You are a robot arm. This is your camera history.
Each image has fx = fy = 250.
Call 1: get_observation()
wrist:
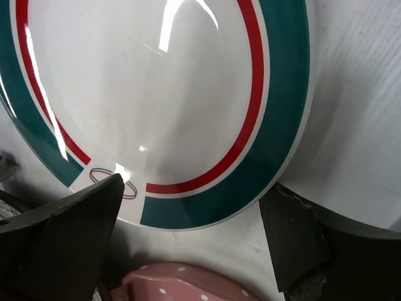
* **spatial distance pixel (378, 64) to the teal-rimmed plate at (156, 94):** 10.9 cm
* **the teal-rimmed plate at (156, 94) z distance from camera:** 14.4 cm
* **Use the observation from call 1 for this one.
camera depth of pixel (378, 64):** 10.3 cm
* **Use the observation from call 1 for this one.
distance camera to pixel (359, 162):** 12.3 cm
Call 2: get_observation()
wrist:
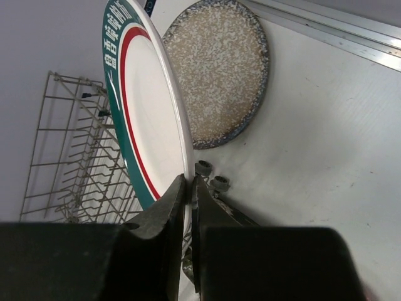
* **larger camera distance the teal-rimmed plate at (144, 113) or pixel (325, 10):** Pixel (325, 10)
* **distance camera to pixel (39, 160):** 63.7 cm
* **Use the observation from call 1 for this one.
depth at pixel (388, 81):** 10.4 cm
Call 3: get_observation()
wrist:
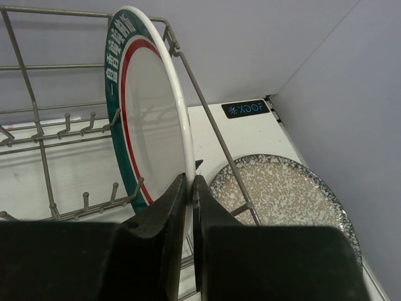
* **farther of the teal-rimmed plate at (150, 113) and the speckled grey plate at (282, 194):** The speckled grey plate
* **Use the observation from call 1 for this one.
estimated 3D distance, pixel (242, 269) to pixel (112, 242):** 13.0 cm
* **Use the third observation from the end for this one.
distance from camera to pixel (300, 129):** 11.0 cm
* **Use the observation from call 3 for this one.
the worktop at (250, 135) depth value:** 46.3 cm
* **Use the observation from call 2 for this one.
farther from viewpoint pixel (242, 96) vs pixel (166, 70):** Pixel (242, 96)
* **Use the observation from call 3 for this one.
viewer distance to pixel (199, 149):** 40.7 cm
